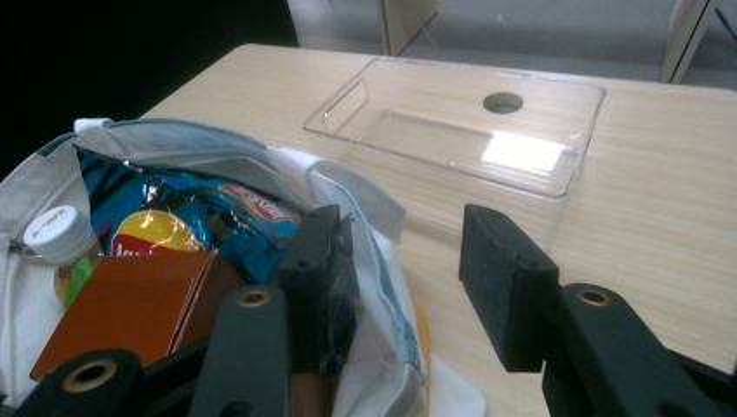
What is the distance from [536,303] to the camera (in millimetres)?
73

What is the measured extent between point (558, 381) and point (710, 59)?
2.034m

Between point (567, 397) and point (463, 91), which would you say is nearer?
point (567, 397)

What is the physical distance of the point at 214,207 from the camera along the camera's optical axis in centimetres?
17.7

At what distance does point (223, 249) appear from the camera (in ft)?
0.551

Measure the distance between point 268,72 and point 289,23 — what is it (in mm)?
989

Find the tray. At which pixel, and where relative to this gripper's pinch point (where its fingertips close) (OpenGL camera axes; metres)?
(470, 131), offset (0.116, 0.106, -0.348)

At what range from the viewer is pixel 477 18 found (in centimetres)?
207.4

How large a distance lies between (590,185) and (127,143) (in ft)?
1.279

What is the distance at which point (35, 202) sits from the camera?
0.249m

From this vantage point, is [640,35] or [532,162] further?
[640,35]

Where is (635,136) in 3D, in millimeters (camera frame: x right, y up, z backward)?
(289, 81, -405)

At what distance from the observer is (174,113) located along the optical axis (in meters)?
0.611

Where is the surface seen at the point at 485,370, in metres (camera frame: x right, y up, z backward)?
(0.086, -0.117, -0.275)

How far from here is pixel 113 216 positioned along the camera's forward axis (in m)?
0.193

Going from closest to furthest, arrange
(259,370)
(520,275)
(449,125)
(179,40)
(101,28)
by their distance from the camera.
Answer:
(259,370) → (520,275) → (449,125) → (101,28) → (179,40)

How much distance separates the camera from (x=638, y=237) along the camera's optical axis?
325 millimetres

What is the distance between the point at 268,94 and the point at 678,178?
0.540m
